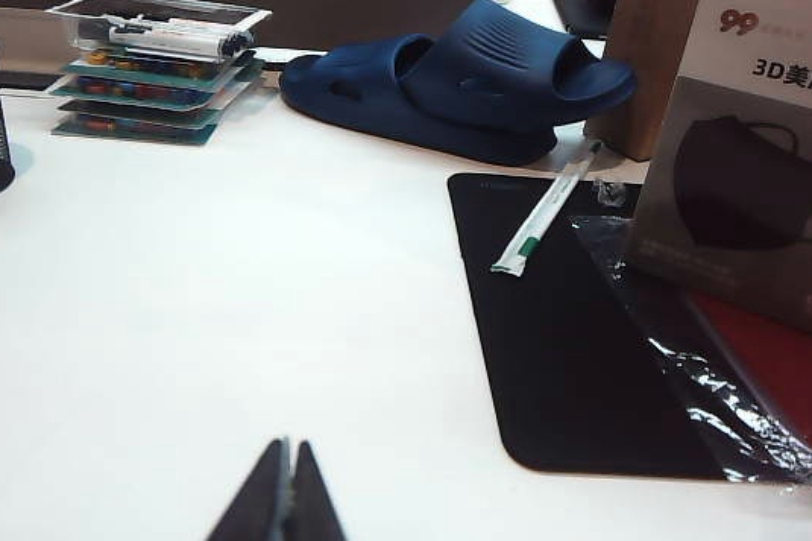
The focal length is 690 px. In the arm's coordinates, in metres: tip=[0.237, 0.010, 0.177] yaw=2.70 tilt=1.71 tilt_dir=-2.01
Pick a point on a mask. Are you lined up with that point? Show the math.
Mask: at (755, 116)
Going straight down, the gripper lands: below the picture
Error right in the picture ≈ 0.209 m
Error up in the picture ≈ 0.270 m
Picture right, in the arm's axes = (cos(yaw), sin(yaw)) = (cos(2.70), sin(2.70)) = (-0.904, 0.427)
Picture up, in the arm's axes = (-sin(yaw), cos(yaw)) = (-0.427, -0.904)
Move = error right × picture right + error up × picture up = 0.209 × (-0.904, 0.427) + 0.270 × (-0.427, -0.904) = (-0.304, -0.155) m
Target = tip + move = (0.237, 0.010) + (-0.304, -0.155) = (-0.067, -0.145) m
Length of the move = √((-0.304)² + (-0.155)²) = 0.341 m
Lined up (within 0.02 m)? 0.341 ≥ 0.02, so no
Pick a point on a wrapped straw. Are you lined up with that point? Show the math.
Wrapped straw: at (545, 208)
Going straight down, the gripper lands: below the picture
Error right in the picture ≈ 0.142 m
Error up in the picture ≈ 0.369 m
Picture right, in the arm's axes = (cos(yaw), sin(yaw)) = (cos(2.70), sin(2.70)) = (-0.904, 0.427)
Picture up, in the arm's axes = (-sin(yaw), cos(yaw)) = (-0.427, -0.904)
Move = error right × picture right + error up × picture up = 0.142 × (-0.904, 0.427) + 0.369 × (-0.427, -0.904) = (-0.286, -0.273) m
Target = tip + move = (0.237, 0.010) + (-0.286, -0.273) = (-0.049, -0.263) m
Length of the move = √((-0.286)² + (-0.273)²) = 0.395 m
Lined up (within 0.02 m)? 0.395 ≥ 0.02, so no
